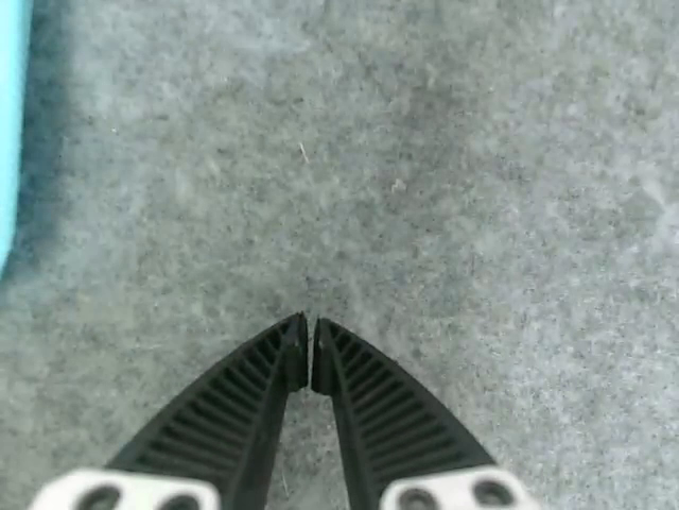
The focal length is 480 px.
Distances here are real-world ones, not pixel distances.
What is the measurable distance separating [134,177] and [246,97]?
0.036 meters

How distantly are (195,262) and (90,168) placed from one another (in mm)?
35

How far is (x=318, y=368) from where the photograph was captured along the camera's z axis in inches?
4.56

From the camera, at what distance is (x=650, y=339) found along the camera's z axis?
0.153 m

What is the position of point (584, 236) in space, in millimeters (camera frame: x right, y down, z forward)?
(73, -6, 150)

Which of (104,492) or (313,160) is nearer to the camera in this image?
(104,492)

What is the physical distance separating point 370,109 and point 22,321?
0.344 feet

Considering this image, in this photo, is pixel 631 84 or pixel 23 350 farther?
pixel 631 84

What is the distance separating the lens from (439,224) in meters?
0.140

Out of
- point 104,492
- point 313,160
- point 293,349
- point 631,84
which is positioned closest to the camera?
point 104,492

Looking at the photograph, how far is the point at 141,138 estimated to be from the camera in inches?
4.83

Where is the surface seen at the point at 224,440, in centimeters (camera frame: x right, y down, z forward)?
(-2.2, 3.3, 8.6)

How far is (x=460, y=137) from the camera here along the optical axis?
5.61 inches

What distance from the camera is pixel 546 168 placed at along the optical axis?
14.8 centimetres

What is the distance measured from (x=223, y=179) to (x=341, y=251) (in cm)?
3.7

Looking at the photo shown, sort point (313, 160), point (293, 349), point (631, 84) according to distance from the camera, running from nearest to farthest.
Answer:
point (293, 349) < point (313, 160) < point (631, 84)

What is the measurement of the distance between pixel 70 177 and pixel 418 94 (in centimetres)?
9.6

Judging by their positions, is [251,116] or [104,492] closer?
[104,492]

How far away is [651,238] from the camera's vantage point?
15.5 cm

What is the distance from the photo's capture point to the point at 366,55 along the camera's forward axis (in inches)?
5.39

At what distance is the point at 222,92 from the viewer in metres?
0.127

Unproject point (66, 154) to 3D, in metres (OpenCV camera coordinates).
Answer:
(-0.071, -0.025, 0.120)

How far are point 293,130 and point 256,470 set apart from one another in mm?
85
